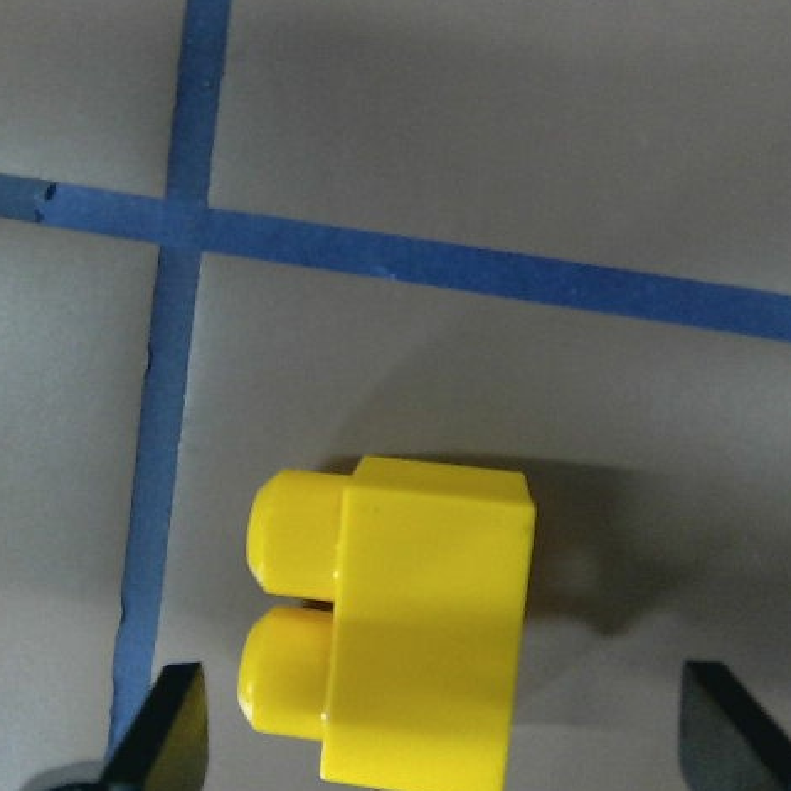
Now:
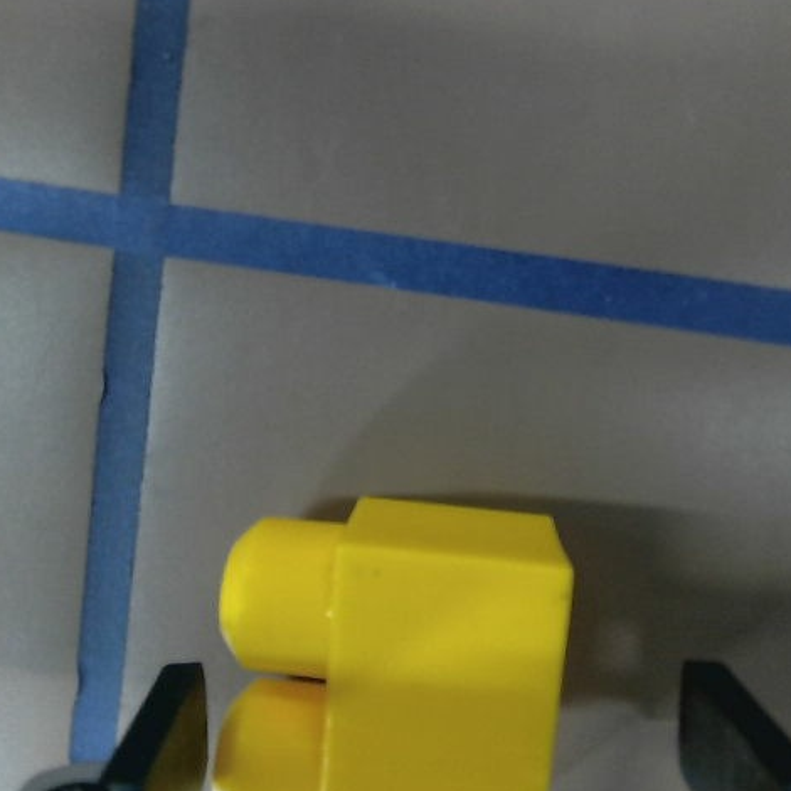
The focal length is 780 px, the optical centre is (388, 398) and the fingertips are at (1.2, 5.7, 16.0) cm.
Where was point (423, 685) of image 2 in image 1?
[413, 605]
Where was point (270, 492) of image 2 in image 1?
[288, 450]
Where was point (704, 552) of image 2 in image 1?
[652, 501]
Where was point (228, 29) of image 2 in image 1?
[258, 62]
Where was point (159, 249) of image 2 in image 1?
[197, 245]
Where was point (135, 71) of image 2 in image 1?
[179, 95]
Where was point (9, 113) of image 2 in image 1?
[73, 129]
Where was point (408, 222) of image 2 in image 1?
[407, 224]
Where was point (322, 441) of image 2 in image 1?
[332, 408]
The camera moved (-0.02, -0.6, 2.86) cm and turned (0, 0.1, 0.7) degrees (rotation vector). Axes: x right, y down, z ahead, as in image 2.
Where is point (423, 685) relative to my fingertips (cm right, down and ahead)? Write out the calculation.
Same point in image 1: (413, 605)
Lens distortion: small
Without the rotation = (413, 605) rotated by (0, -0.1, -0.7) degrees = (414, 605)
Shift in y = 605 - 685 = -80 px
Pixels from centre = 605 - 398 = 207 px
Depth = (focal length × move down - pixels from centre × move ahead) / shift = (780 × (-0.6) - 207 × 2.86) / (-80) = (-468 - 592.02) / (-80) = -1060.02 / (-80) = 13.3 cm
Right of the camera = (x - centre x) × depth / focal length = (423 - 388) × 13.3 / 780 = 0.6 cm
Down from the camera = (y - centre y) × depth / focal length = (685 - 398) × 13.3 / 780 = 4.9 cm
From the fingertips = (right, down, depth) - fingertips = (0.6, 4.9, 13.3) - (1.2, 5.7, 16.0) = (-0.6, -0.8, -2.7) cm
Would the fingertips close on that exact spot? maybe
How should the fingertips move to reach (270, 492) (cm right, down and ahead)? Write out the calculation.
Same point in image 1: (288, 450)
Lens distortion: small
Without the rotation = (288, 450) rotated by (0, -0.1, -0.7) degrees = (287, 451)
Shift in y = 451 - 492 = -41 px
Pixels from centre = 451 - 398 = 53 px
Depth = (focal length × move down - pixels from centre × move ahead) / shift = (780 × (-0.6) - 53 × 2.86) / (-41) = (-468 - 151.58) / (-41) = -619.58 / (-41) = 15.1 cm
Right of the camera = (x - centre x) × depth / focal length = (270 - 388) × 15.1 / 780 = -2.3 cm
Down from the camera = (y - centre y) × depth / focal length = (492 - 398) × 15.1 / 780 = 1.8 cm
From the fingertips = (right, down, depth) - fingertips = (-2.3, 1.8, 15.1) - (1.2, 5.7, 16.0) = (-3.5, -3.9, -0.9) cm
Would the fingertips close on that exact spot? no
